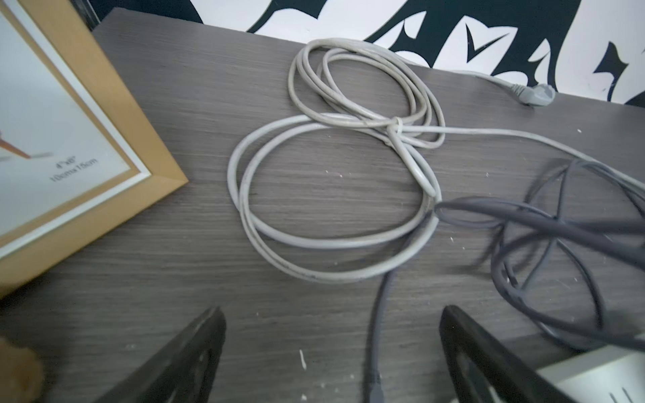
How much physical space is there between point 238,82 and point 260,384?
26.2 centimetres

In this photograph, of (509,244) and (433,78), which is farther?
(433,78)

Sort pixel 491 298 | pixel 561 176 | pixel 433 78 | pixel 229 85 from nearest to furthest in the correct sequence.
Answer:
pixel 491 298 < pixel 229 85 < pixel 561 176 < pixel 433 78

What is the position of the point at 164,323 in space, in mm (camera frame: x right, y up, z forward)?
(-95, -70, 130)

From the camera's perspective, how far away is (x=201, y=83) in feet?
0.791

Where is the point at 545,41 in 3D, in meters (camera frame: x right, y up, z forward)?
(0.385, 0.253, 0.398)

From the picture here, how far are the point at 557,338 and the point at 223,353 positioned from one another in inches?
9.84

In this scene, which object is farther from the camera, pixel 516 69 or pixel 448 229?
pixel 516 69

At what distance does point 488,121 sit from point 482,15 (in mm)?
162

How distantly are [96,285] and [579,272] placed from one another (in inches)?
15.57

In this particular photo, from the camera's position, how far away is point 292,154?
0.215 metres

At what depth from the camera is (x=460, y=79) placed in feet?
1.293

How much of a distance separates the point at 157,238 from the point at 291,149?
0.125m

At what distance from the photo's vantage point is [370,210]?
201 mm

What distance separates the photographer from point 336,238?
0.591ft

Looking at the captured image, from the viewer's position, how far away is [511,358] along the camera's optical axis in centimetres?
6.5

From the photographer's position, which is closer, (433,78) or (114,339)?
(114,339)

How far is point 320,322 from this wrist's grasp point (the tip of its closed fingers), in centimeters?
6.2

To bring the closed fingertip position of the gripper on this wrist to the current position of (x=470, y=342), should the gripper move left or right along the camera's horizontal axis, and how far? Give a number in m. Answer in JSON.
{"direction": "right", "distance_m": 0.048}

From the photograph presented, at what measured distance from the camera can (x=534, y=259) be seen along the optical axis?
0.218 metres

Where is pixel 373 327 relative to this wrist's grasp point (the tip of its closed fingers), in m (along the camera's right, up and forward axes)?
(0.031, -0.035, 0.059)

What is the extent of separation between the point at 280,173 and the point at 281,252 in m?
0.069

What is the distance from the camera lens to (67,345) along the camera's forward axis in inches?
4.61

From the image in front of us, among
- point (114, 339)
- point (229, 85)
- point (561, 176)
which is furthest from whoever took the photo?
point (561, 176)

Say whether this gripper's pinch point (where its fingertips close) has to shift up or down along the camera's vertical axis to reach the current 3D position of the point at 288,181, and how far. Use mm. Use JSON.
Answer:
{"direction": "up", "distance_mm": 61}

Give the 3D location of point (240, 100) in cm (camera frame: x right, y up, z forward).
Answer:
(-9.3, 9.3, 23.9)

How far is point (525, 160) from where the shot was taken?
0.995 feet
